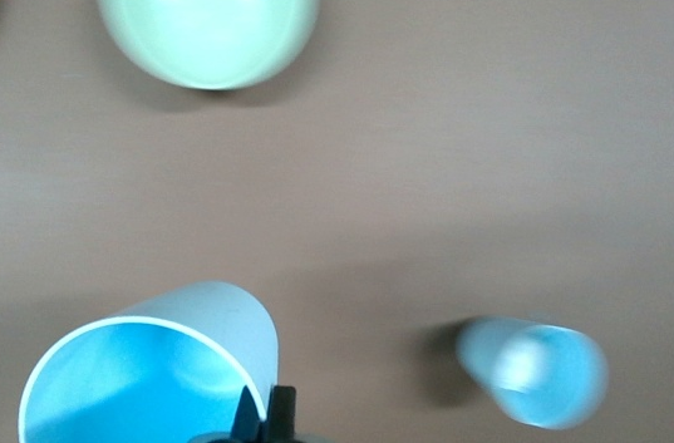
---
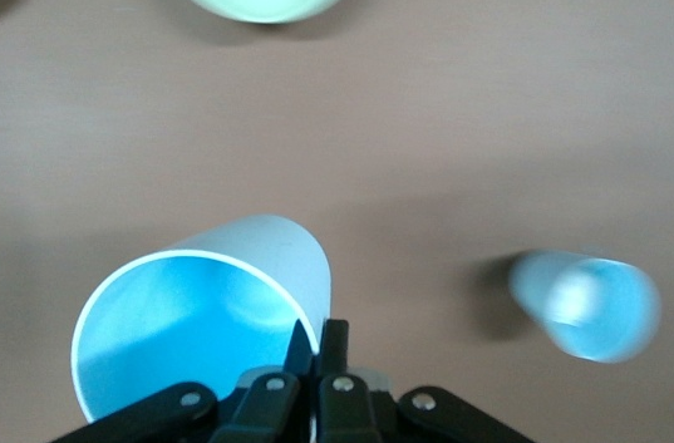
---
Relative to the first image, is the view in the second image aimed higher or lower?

Lower

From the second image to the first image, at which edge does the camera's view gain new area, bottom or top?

Top

